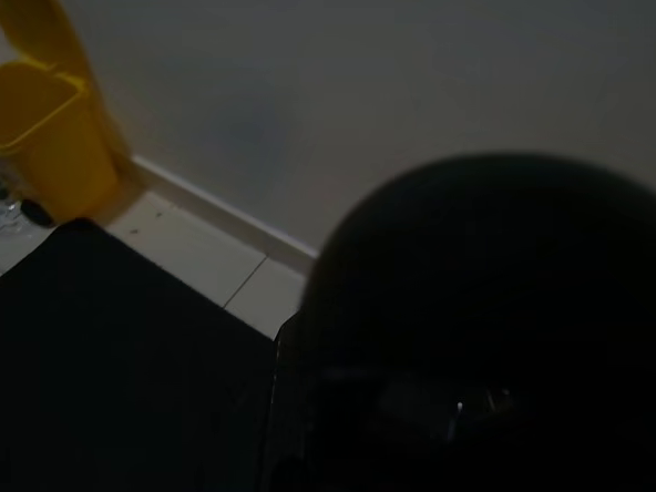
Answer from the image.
**Question:** Camera-to-point at (x=109, y=90) range? (Unit: inches)
**Answer:** 37.3in.

**Question:** What is the depth value of the point at (x=545, y=139)? (Unit: inches)
**Answer:** 19.5in.

**Question:** How far away from the viewer does the point at (x=146, y=118) sit? (Unit: inches)
**Answer:** 37.2in.

**Question:** Nearer to camera: the point at (x=88, y=249), or the point at (x=96, y=69)?
**Answer:** The point at (x=96, y=69).

**Question:** Depth reading at the point at (x=178, y=139)? (Unit: inches)
**Answer:** 36.6in.

**Question:** How far off is the point at (x=243, y=316) from whoever took this picture? (Unit: inches)
**Answer:** 38.0in.

